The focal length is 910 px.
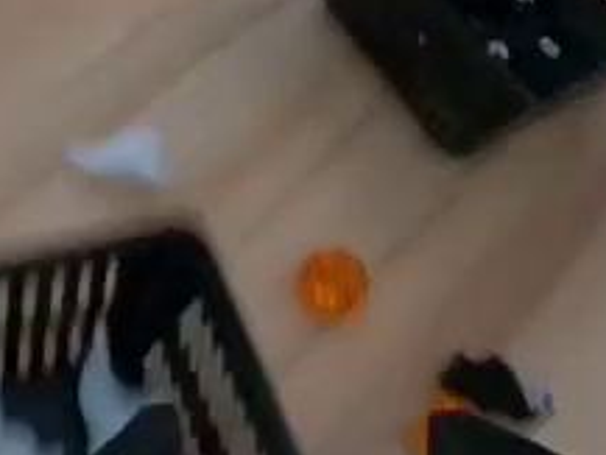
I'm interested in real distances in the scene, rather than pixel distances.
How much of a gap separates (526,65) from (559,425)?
0.145 m

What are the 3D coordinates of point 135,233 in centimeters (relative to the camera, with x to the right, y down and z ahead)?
(-4.0, 0.2, 21.5)

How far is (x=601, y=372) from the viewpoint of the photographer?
1.039ft

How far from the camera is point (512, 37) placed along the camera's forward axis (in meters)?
0.373

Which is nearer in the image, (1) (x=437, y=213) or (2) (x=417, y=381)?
(2) (x=417, y=381)

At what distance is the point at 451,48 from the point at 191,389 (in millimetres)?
153

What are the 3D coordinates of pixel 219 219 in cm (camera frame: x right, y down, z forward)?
(-2.7, -0.2, 29.0)

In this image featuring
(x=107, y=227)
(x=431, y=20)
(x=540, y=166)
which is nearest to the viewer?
(x=107, y=227)

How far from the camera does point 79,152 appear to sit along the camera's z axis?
0.928 ft

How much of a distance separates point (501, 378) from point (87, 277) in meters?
0.140

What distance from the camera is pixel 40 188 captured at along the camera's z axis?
10.69 inches

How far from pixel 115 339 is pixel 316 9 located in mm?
171

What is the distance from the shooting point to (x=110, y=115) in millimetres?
295

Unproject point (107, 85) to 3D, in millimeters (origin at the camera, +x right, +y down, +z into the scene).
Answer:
(-65, -47, 300)

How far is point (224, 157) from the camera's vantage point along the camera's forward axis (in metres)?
0.303

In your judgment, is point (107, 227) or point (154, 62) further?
point (154, 62)

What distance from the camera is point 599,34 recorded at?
0.392 metres

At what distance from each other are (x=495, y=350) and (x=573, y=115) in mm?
123

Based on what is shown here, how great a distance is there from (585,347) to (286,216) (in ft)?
0.378

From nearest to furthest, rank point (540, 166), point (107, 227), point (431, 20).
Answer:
point (107, 227) → point (431, 20) → point (540, 166)

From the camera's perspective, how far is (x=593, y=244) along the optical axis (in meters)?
0.347

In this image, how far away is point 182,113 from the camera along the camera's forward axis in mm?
306

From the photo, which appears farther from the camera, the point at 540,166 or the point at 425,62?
the point at 540,166
